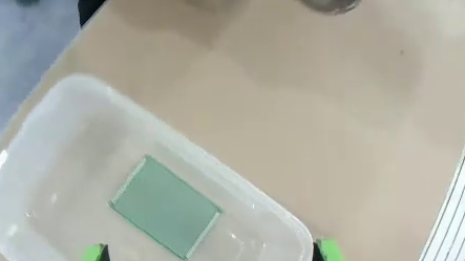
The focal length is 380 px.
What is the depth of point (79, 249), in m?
0.437
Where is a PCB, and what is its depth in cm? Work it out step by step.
Position in the image: (166, 205)
Opposite edges: (128, 180), (203, 236)
Size in the image = sqrt((203 - 128)^2 + (236 - 180)^2) = 94 px
Actual size: about 11.6 cm
Distance = focal length * actual size / size in the image = 380 * 11.6 / 94 = 46.9 cm
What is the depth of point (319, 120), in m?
0.511
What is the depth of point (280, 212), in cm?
37.9
